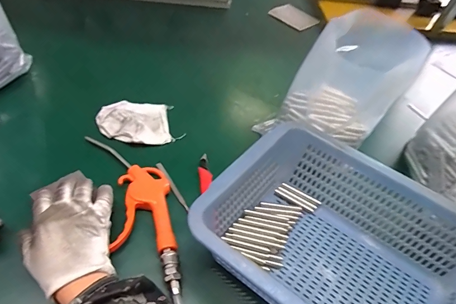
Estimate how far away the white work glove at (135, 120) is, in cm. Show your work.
Edge pixels: (96, 124), (185, 133)
Physical size ≈ 14.5 cm
Size in pixels = √((185 − 96)² + (133 − 124)²) = 89 px
Focal length ≈ 320 px
Distance from the camera = focal length × physical size / size in pixels = 320 × 14.5 / 89 = 52.1 cm
